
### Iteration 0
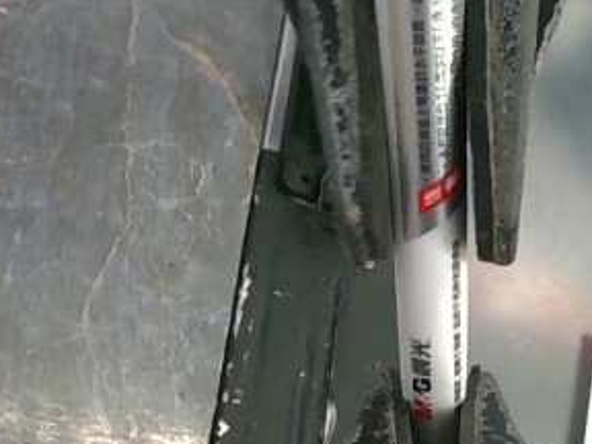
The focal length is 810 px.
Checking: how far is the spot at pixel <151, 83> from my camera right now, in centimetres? 49.4cm

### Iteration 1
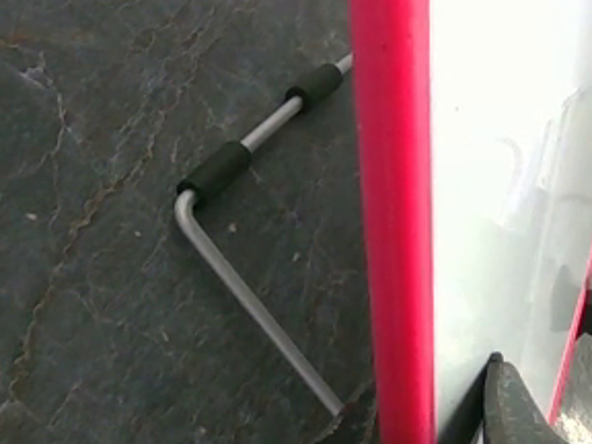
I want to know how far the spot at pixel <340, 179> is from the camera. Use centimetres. 29.9cm
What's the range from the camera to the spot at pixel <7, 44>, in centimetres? 22.4cm
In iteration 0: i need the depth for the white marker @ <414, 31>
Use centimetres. 9.0cm
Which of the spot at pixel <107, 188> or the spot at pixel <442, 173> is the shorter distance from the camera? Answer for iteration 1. the spot at pixel <442, 173>
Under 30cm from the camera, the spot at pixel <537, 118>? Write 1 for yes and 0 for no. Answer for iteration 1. 1
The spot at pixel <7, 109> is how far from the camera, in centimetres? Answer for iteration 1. 21.8cm
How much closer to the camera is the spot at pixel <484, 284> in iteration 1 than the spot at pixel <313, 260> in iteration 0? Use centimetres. 36.7cm
